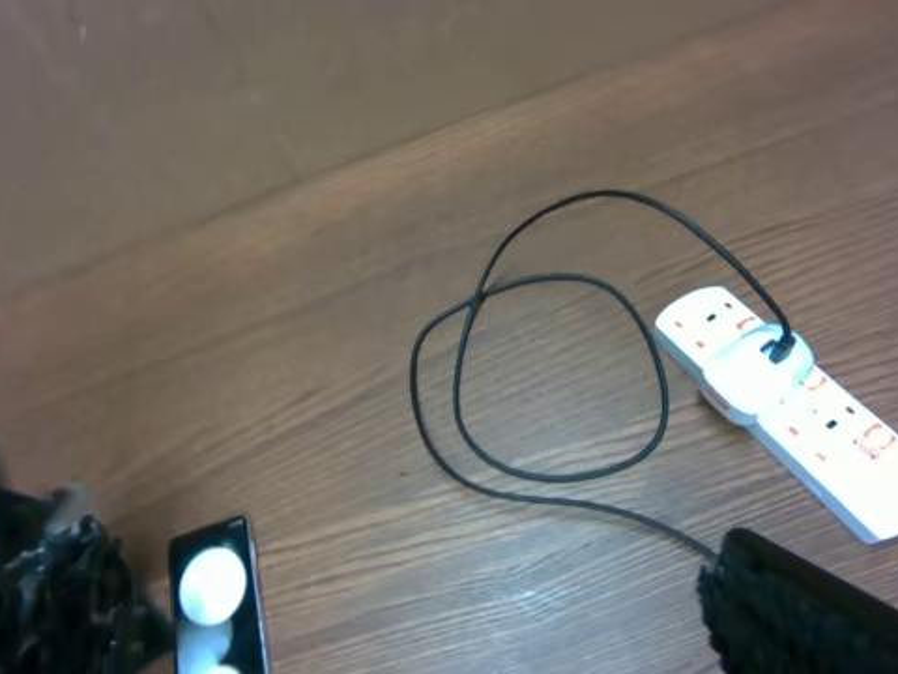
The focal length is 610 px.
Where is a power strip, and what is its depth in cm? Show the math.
Location: (865, 470)
Endpoints: (829, 509), (897, 433)
Size in the image = √((897 - 829)² + (509 - 433)²) = 102 px
Physical size ≈ 6.8 cm
Distance = focal length × physical size / size in the image = 610 × 6.8 / 102 = 40.7 cm
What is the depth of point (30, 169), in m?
0.581
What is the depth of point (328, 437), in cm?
51.6
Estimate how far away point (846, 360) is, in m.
0.449
